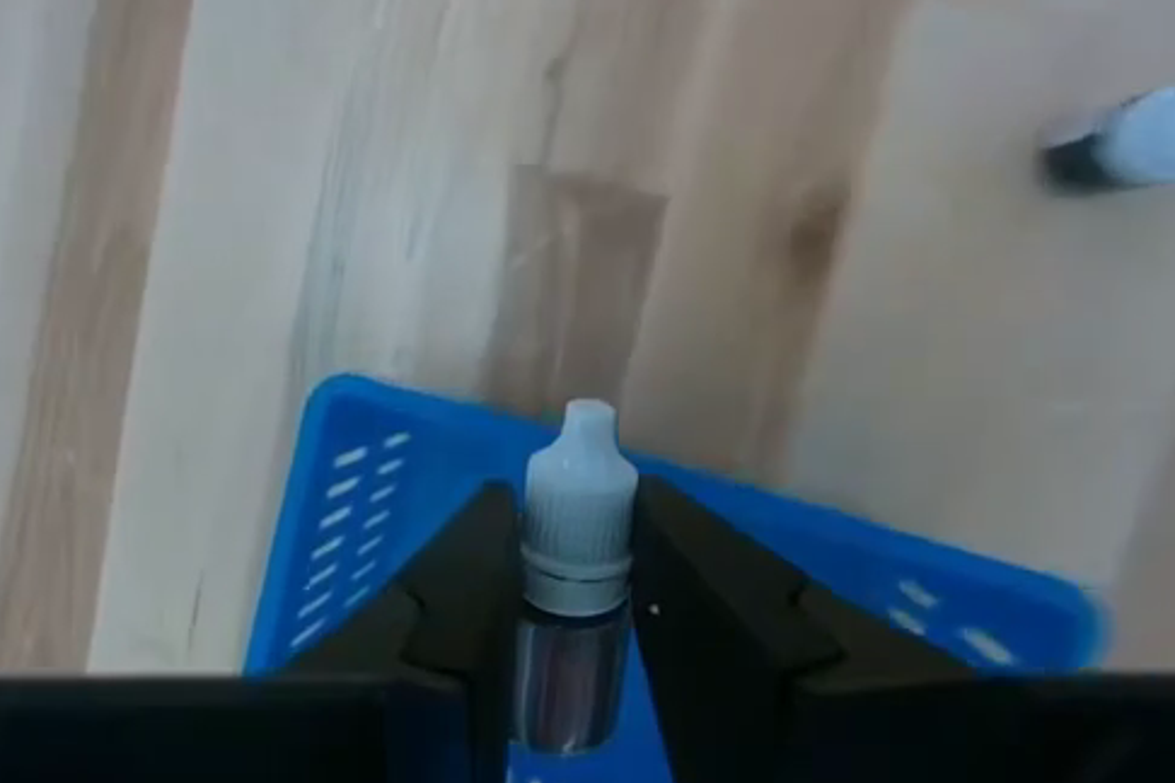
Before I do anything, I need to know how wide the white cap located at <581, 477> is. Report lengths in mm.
About 13 mm
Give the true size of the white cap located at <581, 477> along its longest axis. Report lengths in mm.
About 28 mm
